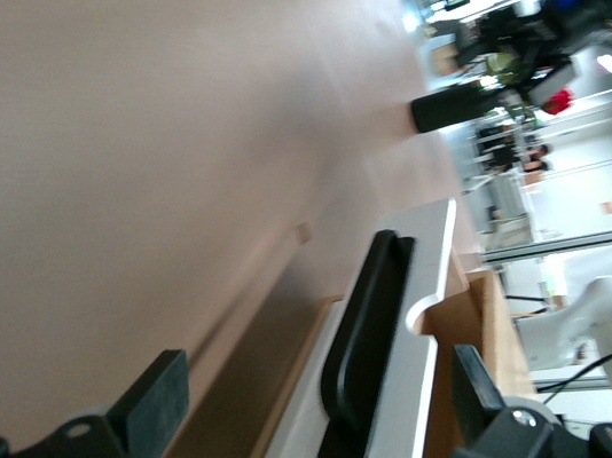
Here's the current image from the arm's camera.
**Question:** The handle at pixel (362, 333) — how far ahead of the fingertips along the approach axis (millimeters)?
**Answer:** 100

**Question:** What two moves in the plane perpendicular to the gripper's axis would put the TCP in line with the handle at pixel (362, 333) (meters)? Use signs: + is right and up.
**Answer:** 0.018, -0.034

